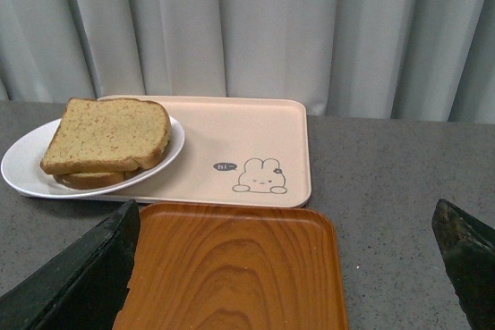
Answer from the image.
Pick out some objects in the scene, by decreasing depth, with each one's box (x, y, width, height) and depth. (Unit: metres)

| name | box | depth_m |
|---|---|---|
| pink bunny tray | [94, 96, 217, 111] | 0.522 |
| white plate | [1, 117, 184, 82] | 0.449 |
| bread sandwich | [40, 97, 131, 93] | 0.433 |

